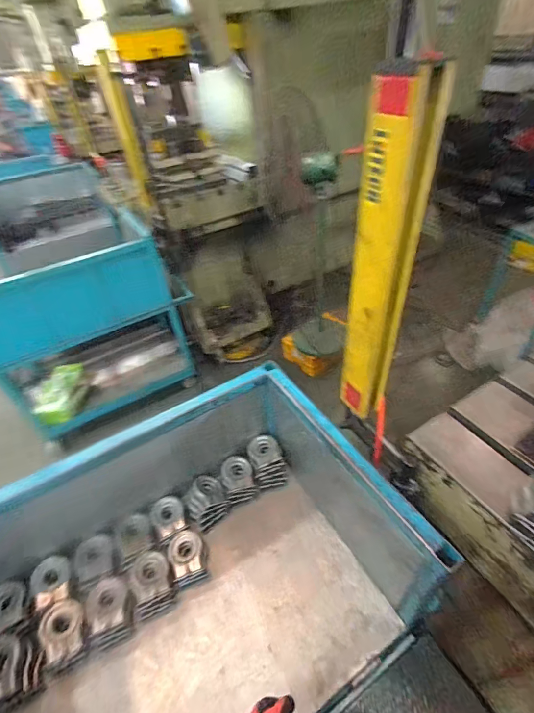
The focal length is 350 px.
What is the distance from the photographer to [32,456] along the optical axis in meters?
2.124

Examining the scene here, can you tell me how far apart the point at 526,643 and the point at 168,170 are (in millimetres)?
2438

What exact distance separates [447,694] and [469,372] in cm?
174.3

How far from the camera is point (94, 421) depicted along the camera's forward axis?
2.095m

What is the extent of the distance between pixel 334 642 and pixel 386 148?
1.002m

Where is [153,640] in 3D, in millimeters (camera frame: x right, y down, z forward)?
(-273, 679, 840)

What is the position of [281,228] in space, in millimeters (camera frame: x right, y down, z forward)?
(94, -812, 2219)

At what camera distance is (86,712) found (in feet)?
2.456

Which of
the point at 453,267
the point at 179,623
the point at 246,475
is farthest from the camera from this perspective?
the point at 453,267

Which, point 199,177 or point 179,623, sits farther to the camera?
point 199,177

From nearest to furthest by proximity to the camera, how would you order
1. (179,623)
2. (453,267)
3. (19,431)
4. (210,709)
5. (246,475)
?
(210,709) → (179,623) → (246,475) → (19,431) → (453,267)

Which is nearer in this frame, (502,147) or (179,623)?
(179,623)

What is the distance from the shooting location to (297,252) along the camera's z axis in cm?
225.7

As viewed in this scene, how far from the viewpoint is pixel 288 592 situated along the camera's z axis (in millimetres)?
912

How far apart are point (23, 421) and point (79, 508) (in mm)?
1366

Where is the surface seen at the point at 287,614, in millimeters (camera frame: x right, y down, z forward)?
(50, 638, 871)

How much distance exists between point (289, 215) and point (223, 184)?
1.460 ft

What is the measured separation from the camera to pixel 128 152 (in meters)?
1.833

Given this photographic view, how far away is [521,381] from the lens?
847 mm

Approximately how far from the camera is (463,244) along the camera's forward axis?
2.387 m

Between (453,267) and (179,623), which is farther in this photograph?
(453,267)

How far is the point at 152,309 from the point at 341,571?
5.558 feet

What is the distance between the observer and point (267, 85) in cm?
198.2
